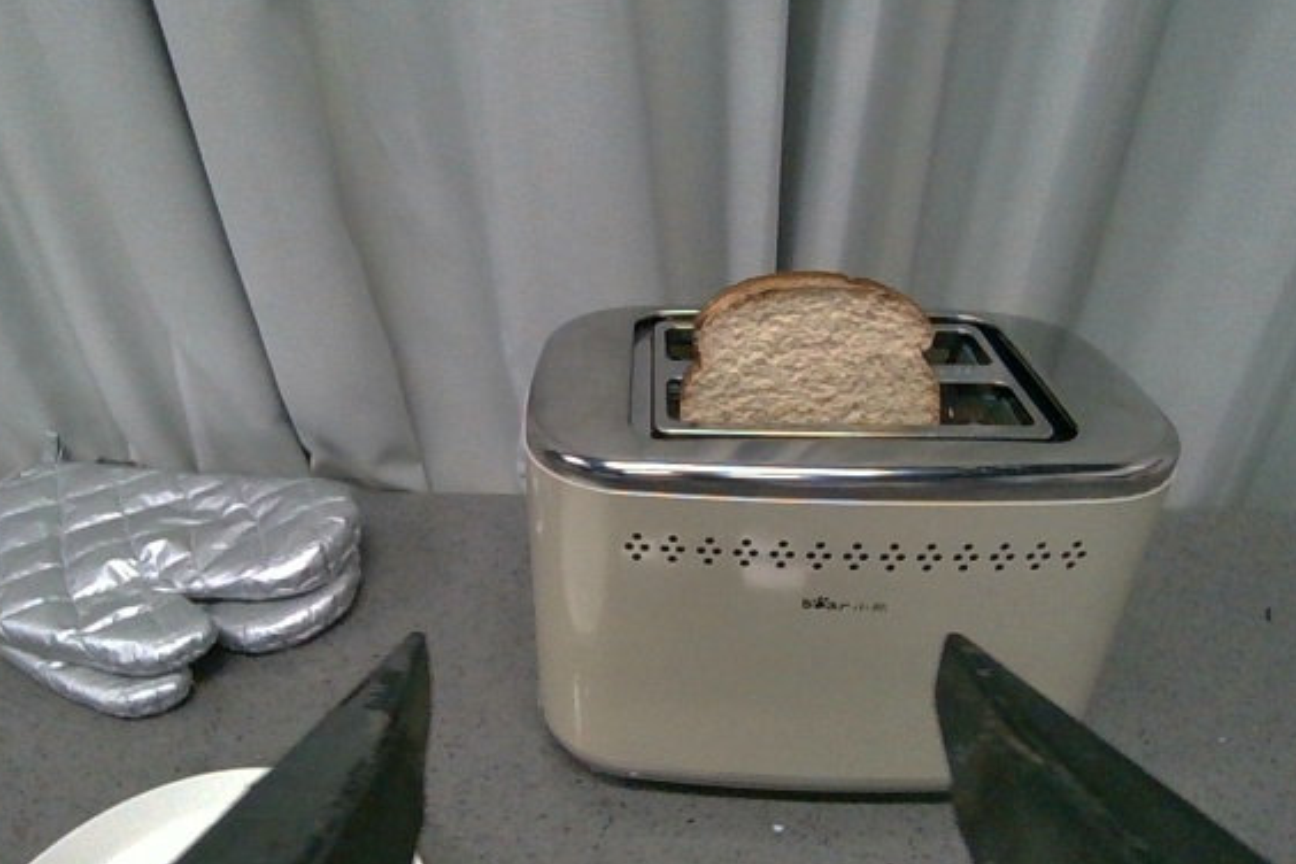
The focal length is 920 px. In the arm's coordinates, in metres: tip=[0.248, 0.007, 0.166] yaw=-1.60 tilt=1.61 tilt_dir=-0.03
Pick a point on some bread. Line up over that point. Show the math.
Bread: pixel (807, 355)
Going straight down, the gripper lands: below the image
Gap right in the image ≈ 0.073 m
Gap up in the image ≈ 0.253 m
Image right, in the arm's axes = (cos(yaw), sin(yaw)) = (cos(-1.60), sin(-1.60)) = (-0.029, -1.000)
Image up, in the arm's axes = (-sin(yaw), cos(yaw)) = (1.000, -0.029)
Move = gap right · image right + gap up · image up = 0.073 · (-0.029, -1.000) + 0.253 · (1.000, -0.029) = (0.251, -0.080) m
Target = tip + move = (0.248, 0.007) + (0.251, -0.080) = (0.499, -0.073) m
Distance to move = √(0.251² + (-0.080)²) = 0.263 m
Lined up already (within 0.02 m)? 0.263 ≥ 0.02, so no
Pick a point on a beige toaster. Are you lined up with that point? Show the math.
Beige toaster: pixel (846, 577)
Going straight down, the gripper lands: below the image
Gap right in the image ≈ 0.082 m
Gap up in the image ≈ 0.201 m
Image right, in the arm's axes = (cos(yaw), sin(yaw)) = (cos(-1.60), sin(-1.60)) = (-0.029, -1.000)
Image up, in the arm's axes = (-sin(yaw), cos(yaw)) = (1.000, -0.029)
Move = gap right · image right + gap up · image up = 0.082 · (-0.029, -1.000) + 0.201 · (1.000, -0.029) = (0.199, -0.088) m
Target = tip + move = (0.248, 0.007) + (0.199, -0.088) = (0.447, -0.081) m
Distance to move = √(0.199² + (-0.088)²) = 0.218 m
Lined up (within 0.02 m)? 0.218 ≥ 0.02, so no
